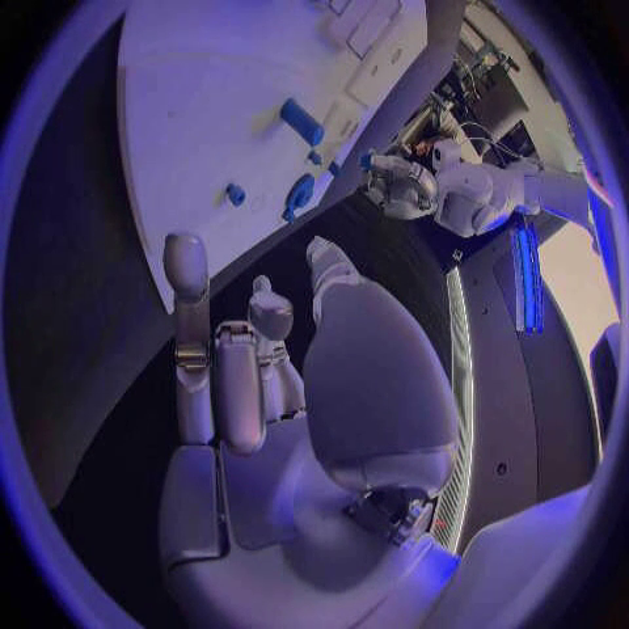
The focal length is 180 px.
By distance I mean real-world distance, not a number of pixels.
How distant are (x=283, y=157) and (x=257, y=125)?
0.07 metres

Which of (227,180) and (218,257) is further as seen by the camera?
(218,257)

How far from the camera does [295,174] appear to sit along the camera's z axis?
0.22 metres

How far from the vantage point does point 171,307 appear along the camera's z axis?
0.18m

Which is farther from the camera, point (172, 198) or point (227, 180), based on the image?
point (227, 180)

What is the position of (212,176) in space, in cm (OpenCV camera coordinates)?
(-7.1, -8.1, 10.4)

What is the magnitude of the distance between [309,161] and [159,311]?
263 millimetres

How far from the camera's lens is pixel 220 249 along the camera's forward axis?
0.20m

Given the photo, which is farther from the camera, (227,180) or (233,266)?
(233,266)

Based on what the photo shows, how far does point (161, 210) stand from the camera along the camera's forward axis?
0.276 ft

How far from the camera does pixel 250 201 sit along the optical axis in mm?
181

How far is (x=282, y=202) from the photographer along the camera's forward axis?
0.851ft

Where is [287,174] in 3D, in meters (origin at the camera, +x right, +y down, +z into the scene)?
(-0.029, -0.147, 0.207)

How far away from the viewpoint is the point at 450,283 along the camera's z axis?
2.17 metres

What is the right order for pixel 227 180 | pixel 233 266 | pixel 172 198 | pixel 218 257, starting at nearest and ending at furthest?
pixel 172 198 < pixel 227 180 < pixel 218 257 < pixel 233 266

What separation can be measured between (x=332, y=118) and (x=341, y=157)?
0.498 ft

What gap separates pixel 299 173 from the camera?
9.16 inches

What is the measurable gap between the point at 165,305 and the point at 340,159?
36.4 centimetres

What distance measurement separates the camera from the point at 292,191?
0.25m

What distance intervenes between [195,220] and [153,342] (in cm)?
17.8

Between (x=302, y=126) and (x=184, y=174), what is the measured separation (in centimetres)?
8.9

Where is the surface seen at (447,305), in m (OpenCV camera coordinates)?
(1.818, -0.085, 1.917)

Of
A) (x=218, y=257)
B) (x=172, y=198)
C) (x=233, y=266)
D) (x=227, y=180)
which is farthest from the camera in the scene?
(x=233, y=266)
